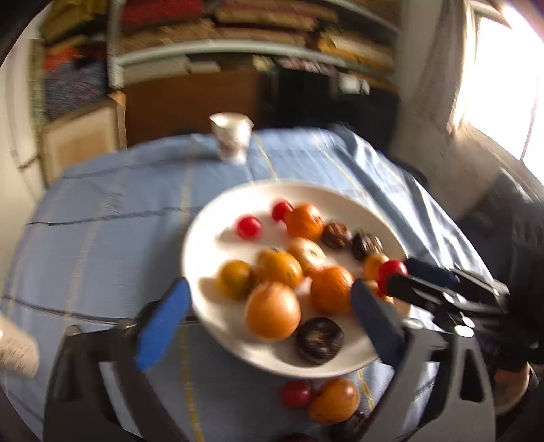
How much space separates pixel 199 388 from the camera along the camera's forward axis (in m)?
0.131

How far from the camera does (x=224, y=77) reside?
90.9 centimetres

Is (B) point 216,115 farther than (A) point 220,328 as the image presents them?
Yes

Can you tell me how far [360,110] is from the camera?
113.2 centimetres

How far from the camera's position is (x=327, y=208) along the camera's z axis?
29.8 cm

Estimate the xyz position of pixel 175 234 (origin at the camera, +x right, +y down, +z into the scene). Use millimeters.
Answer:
(-121, 13, 253)

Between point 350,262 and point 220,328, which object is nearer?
point 220,328

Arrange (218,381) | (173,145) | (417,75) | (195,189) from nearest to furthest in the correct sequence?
(218,381) < (195,189) < (173,145) < (417,75)

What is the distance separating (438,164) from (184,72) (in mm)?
1700

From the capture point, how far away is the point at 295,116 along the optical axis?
1.085m

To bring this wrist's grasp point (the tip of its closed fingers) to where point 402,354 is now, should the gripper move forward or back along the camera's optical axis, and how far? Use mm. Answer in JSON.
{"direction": "back", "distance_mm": 76}

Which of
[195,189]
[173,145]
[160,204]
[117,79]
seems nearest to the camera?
[160,204]

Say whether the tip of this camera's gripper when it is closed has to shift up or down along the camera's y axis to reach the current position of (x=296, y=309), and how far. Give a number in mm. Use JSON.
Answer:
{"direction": "down", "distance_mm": 27}

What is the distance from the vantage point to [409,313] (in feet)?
0.524

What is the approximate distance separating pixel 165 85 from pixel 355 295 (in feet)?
4.033

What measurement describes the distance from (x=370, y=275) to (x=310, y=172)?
259 millimetres

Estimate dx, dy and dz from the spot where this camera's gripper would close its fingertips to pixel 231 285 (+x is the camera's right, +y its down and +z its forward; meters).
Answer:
(-0.032, 0.017, 0.042)

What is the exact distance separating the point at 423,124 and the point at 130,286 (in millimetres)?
1713

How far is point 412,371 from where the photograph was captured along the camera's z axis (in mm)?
42

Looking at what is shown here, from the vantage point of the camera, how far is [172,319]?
86 mm

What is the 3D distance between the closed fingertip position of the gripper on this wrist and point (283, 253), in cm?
5.1

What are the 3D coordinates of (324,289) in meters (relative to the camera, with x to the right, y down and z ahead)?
(0.047, 0.055, 0.167)

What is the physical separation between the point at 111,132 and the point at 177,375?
120.6cm

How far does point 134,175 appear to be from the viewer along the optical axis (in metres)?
0.344

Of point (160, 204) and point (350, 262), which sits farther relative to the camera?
point (160, 204)

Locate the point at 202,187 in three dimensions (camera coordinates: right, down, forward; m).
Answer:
(-0.111, -0.062, 0.333)

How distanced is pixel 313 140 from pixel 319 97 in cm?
74.8
